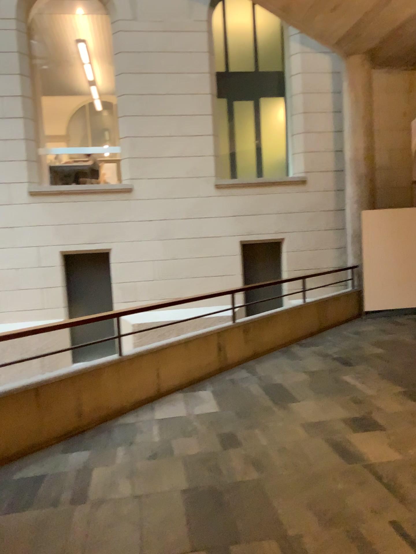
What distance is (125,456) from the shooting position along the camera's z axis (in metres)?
3.41

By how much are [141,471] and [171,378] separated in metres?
1.71

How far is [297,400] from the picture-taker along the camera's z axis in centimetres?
433

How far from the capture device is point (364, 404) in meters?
4.11

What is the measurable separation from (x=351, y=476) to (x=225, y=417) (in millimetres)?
1348

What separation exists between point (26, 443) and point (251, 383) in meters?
2.32

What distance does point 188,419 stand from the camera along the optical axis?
4.05 metres

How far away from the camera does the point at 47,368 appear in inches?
154

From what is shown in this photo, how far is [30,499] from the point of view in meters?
2.89

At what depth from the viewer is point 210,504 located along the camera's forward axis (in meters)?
2.72

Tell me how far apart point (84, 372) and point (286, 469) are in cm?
195

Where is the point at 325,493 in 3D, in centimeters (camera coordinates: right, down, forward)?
(70, 131, 276)

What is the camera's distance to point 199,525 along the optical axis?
2.52m

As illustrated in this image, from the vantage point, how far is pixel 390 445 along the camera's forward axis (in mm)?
3324

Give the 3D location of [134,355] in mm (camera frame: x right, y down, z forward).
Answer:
(-743, 794, 4570)

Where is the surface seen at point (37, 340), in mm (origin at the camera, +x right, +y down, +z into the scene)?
(-1416, 531, 3775)
